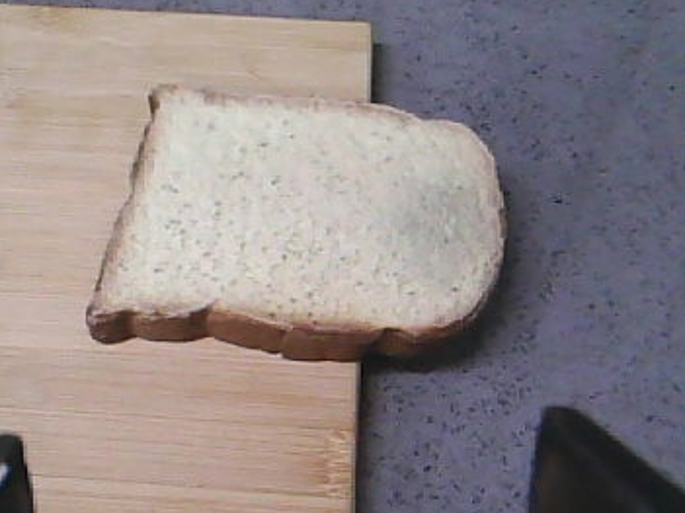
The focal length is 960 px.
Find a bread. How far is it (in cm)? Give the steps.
Pixel: (309, 229)
Edges: (121, 212), (502, 247)
Size in the image = √((502 - 121)² + (247 - 212)²) = 383 px
Actual size ≈ 13.5 cm
Depth = focal length · actual size / size in the image = 960 · 13.5 / 383 = 33.8 cm
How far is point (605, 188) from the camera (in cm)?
38.7
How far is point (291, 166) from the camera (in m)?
0.355
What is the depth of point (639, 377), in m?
0.337
